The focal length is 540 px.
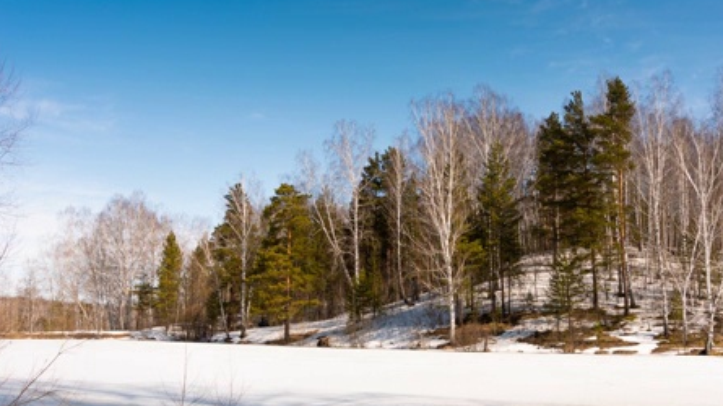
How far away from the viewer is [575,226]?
83.3 feet

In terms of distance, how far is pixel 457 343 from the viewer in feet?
79.1

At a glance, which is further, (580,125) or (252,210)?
(252,210)

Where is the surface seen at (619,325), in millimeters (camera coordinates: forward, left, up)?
(23821, -11831, -5614)

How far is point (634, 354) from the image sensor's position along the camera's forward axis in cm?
1818

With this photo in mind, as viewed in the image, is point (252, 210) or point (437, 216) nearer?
point (437, 216)

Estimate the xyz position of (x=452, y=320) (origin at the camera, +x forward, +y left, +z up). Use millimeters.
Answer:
(24012, -4123, -5286)

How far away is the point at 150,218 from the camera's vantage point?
2062 inches

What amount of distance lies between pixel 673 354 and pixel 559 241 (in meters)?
10.0

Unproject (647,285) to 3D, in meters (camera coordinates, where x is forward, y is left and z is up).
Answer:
(30.17, -16.66, -4.78)

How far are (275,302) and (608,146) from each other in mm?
20093

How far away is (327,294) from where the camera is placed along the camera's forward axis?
1721 inches

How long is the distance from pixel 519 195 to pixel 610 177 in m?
12.3

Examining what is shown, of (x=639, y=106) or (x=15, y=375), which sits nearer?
(x=15, y=375)

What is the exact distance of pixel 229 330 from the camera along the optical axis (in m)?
42.0

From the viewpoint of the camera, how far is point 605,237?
26.6 metres

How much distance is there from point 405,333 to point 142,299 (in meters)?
29.9

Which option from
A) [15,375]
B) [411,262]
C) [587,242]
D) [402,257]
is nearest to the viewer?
[15,375]

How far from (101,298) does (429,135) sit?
3803cm

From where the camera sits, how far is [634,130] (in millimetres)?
33373

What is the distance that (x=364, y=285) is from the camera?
3182 cm

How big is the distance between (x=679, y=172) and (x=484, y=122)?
1218cm

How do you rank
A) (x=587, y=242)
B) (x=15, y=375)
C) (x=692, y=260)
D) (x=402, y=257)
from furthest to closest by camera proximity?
(x=402, y=257)
(x=587, y=242)
(x=692, y=260)
(x=15, y=375)
